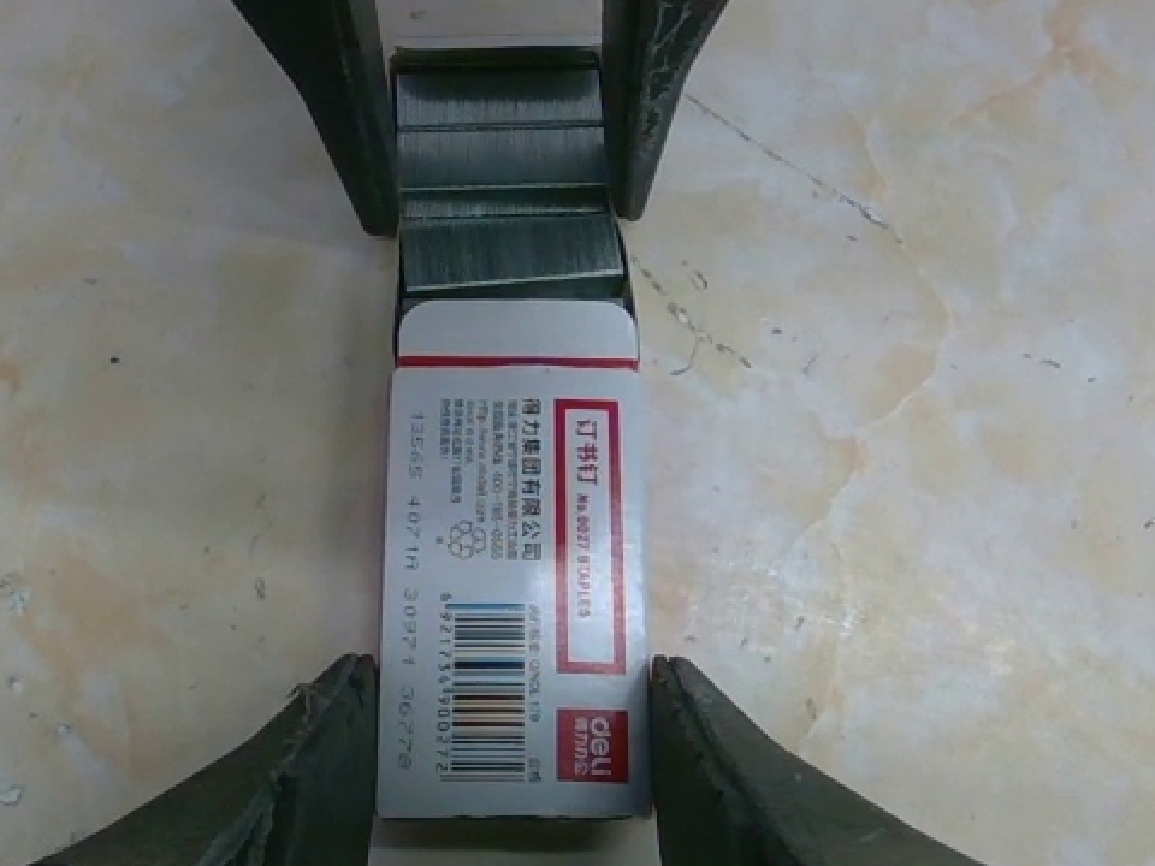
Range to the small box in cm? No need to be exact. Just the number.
15
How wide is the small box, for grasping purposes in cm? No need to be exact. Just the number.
4
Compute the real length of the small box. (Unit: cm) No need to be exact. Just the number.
8
